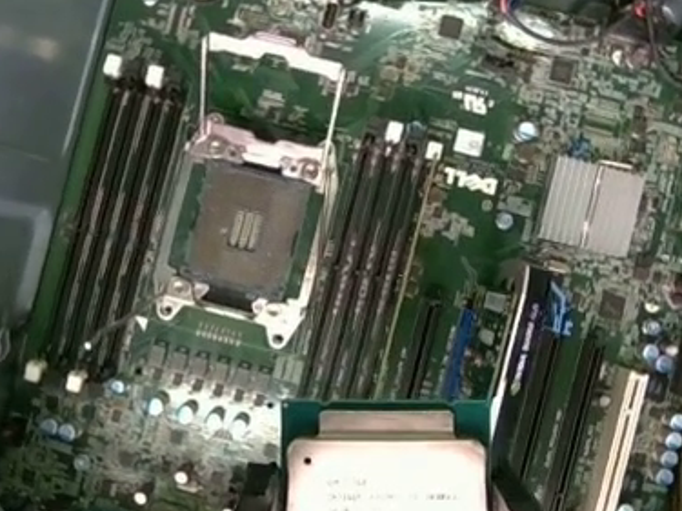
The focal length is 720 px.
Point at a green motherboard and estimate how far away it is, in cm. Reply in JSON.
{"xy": [346, 186], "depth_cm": 34.9}
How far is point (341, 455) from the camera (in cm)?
14.6
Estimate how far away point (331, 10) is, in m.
0.34
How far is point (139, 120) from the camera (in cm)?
34.6
